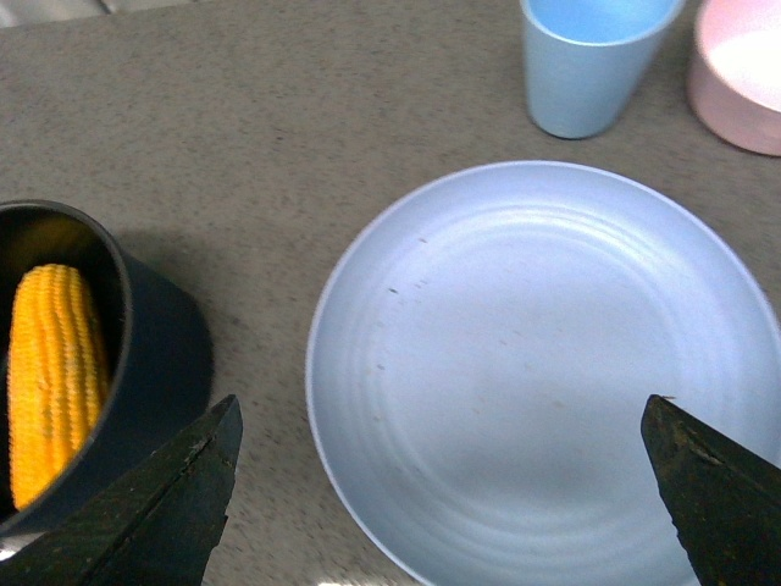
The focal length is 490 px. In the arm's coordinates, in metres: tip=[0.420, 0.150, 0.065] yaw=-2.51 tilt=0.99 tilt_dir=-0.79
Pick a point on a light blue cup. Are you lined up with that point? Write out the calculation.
Light blue cup: pixel (586, 62)
Spot straight below the gripper: (472, 480)
Error right in the image ≈ 0.073 m
Error up in the image ≈ 0.189 m
Image right, in the arm's axes = (cos(yaw), sin(yaw)) = (cos(-2.51), sin(-2.51)) = (-0.807, -0.590)
Image up, in the arm's axes = (-sin(yaw), cos(yaw)) = (0.590, -0.807)
Move = error right * image right + error up * image up = 0.073 * (-0.807, -0.590) + 0.189 * (0.590, -0.807) = (0.053, -0.196) m
Goal = tip + move = (0.420, 0.150) + (0.053, -0.196) = (0.473, -0.046) m
Distance to move = sqrt(0.053^2 + (-0.196)^2) = 0.203 m
Lined up (within 0.02 m)? 0.203 >= 0.02, so no
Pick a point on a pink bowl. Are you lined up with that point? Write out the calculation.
Pink bowl: pixel (745, 73)
Spot straight below the gripper: (472, 480)
Error right in the image ≈ 0.183 m
Error up in the image ≈ 0.235 m
Image right, in the arm's axes = (cos(yaw), sin(yaw)) = (cos(-2.51), sin(-2.51)) = (-0.807, -0.590)
Image up, in the arm's axes = (-sin(yaw), cos(yaw)) = (0.590, -0.807)
Move = error right * image right + error up * image up = 0.183 * (-0.807, -0.590) + 0.235 * (0.590, -0.807) = (-0.009, -0.298) m
Goal = tip + move = (0.420, 0.150) + (-0.009, -0.298) = (0.411, -0.148) m
Distance to move = sqrt((-0.009)^2 + (-0.298)^2) = 0.298 m
Lined up (within 0.02 m)? 0.298 >= 0.02, so no
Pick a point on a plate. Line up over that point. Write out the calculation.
Plate: pixel (537, 368)
Spot straight below the gripper: (472, 480)
Error right in the image ≈ 0.038 m
Error up in the image ≈ 0.055 m
Image right, in the arm's axes = (cos(yaw), sin(yaw)) = (cos(-2.51), sin(-2.51)) = (-0.807, -0.590)
Image up, in the arm's axes = (-sin(yaw), cos(yaw)) = (0.590, -0.807)
Move = error right * image right + error up * image up = 0.038 * (-0.807, -0.590) + 0.055 * (0.590, -0.807) = (0.002, -0.067) m
Goal = tip + move = (0.420, 0.150) + (0.002, -0.067) = (0.422, 0.083) m
Distance to move = sqrt(0.002^2 + (-0.067)^2) = 0.067 m
Lined up to begin with (within 0.02 m)? 0.067 >= 0.02, so no
